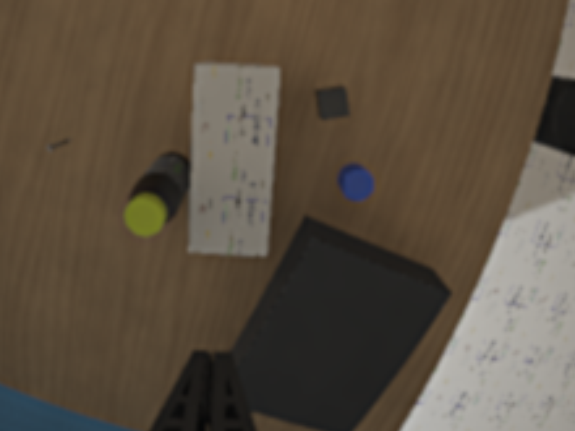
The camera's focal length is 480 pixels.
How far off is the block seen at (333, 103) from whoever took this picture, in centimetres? roughly 43.2cm
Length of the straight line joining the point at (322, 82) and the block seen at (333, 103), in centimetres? roughly 3.3cm
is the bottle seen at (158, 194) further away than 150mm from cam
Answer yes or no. yes
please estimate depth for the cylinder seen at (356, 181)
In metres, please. roughly 0.460m
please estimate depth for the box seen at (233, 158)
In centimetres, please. roughly 38.8cm
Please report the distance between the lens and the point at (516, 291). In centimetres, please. roughly 152.4cm
